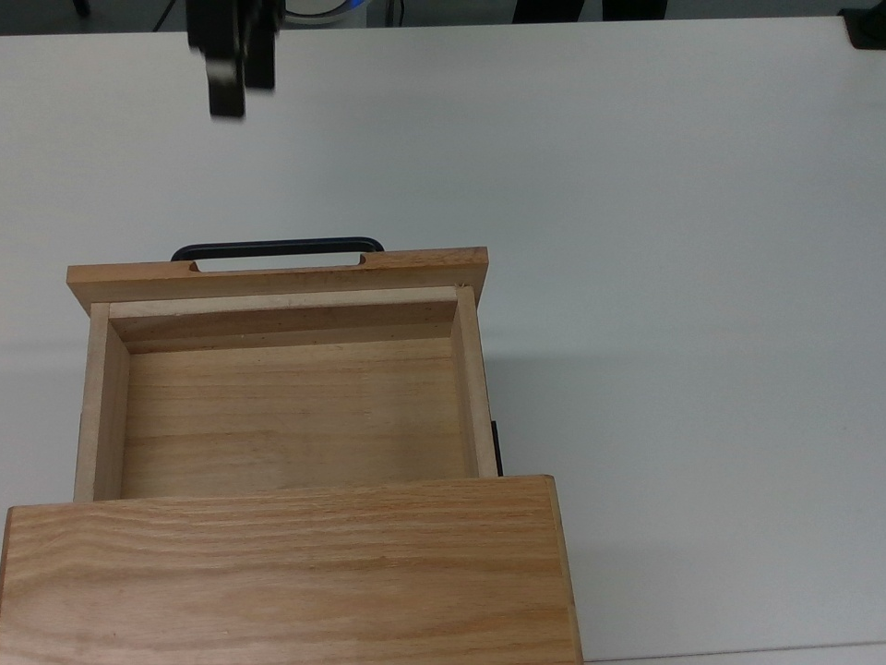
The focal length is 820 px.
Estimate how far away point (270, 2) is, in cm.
55.1
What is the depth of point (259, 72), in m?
0.587
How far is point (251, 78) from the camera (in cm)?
59.0
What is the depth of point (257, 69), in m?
0.586
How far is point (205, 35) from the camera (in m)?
0.477
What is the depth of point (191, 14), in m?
0.469
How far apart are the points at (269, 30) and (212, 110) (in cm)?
9.7
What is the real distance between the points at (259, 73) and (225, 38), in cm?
11.6
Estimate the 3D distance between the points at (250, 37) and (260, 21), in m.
0.013
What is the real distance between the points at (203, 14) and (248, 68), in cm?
9.2
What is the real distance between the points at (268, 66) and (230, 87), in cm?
9.0
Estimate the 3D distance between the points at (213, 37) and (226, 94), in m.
0.039
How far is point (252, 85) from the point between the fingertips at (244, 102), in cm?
3.9
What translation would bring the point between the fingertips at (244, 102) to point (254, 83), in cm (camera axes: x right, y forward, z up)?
0.2, 3.2, 2.3
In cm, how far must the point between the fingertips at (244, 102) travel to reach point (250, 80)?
3.9
